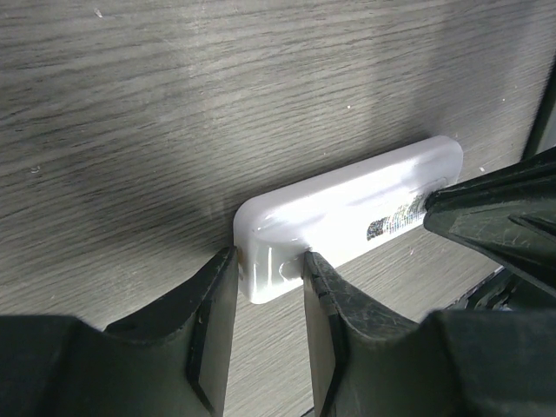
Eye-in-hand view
camera-to-point x=302, y=324 distance (mm) = 221
depth separation point x=336, y=369 to point x=277, y=75 (mm) = 62
point x=533, y=136 distance from viewpoint (mm) = 281
